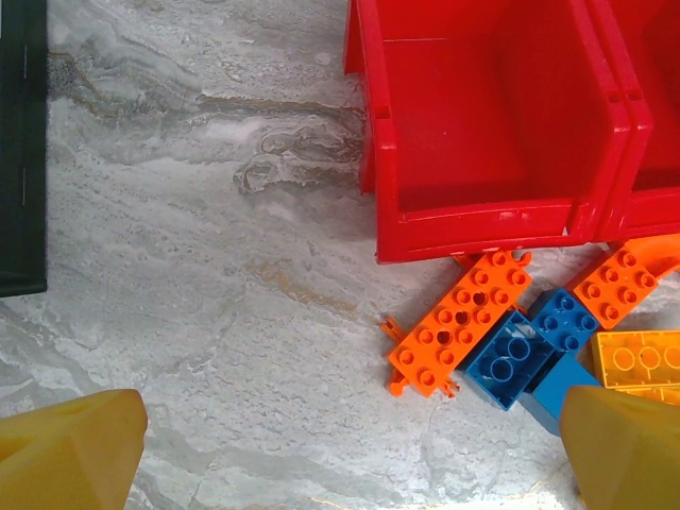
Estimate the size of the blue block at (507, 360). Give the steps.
Real size ≈ 4.6 cm
Opposite edges: (482, 389), (534, 330)
Size in pixels = √((534 − 482)² + (389 − 330)²) = 79 px
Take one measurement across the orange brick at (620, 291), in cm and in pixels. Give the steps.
Real size ≈ 3.3 cm
Opposite edges: (596, 266), (634, 307)
Size in pixels = √((634 − 596)² + (307 − 266)²) = 56 px
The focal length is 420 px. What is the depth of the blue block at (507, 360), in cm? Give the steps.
Depth = focal length × real size / size in pixels = 420 × 4.6 / 79 = 24.5 cm
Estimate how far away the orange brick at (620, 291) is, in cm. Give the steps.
Depth = focal length × real size / size in pixels = 420 × 3.3 / 56 = 24.8 cm
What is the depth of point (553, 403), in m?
0.22
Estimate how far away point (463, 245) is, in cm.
22.0
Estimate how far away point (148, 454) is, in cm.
22.9
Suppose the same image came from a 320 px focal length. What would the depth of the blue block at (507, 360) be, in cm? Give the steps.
Depth = focal length × real size / size in pixels = 320 × 4.6 / 79 = 18.6 cm
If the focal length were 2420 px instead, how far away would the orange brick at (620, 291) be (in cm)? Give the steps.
Depth = focal length × real size / size in pixels = 2420 × 3.3 / 56 = 142.6 cm
